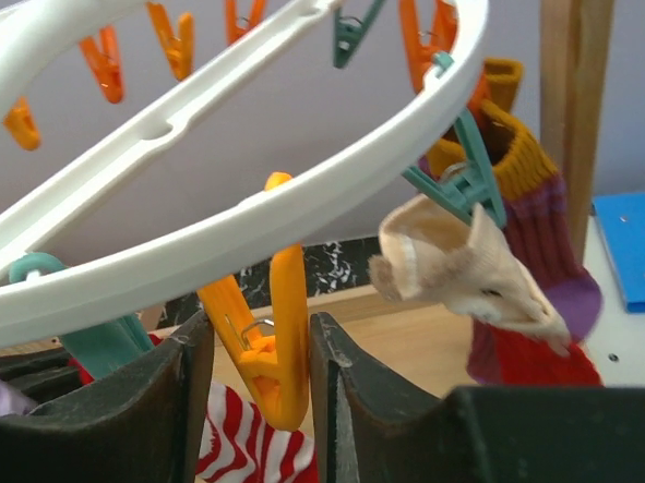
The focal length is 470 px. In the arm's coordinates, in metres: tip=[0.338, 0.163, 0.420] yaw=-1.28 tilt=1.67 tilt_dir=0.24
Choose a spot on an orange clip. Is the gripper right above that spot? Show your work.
Orange clip: at (267, 357)
Where the gripper would land: (258, 322)
Offset right in the picture ≈ 0.004 m
Offset up in the picture ≈ -0.015 m
Picture right, in the arm's axes = (cos(yaw), sin(yaw)) = (cos(-1.28), sin(-1.28)) = (0.287, -0.958)
Picture up, in the arm's axes = (-sin(yaw), cos(yaw)) = (0.958, 0.287)
Move = offset right × picture right + offset up × picture up = 0.004 × (0.287, -0.958) + (-0.015) × (0.958, 0.287) = (-0.013, -0.008) m
Target = tip + move = (0.338, 0.163) + (-0.013, -0.008) = (0.325, 0.155) m
Distance to move = √((-0.013)² + (-0.008)²) = 0.015 m
Lined up (within 0.02 m)? 0.015 < 0.02, so yes
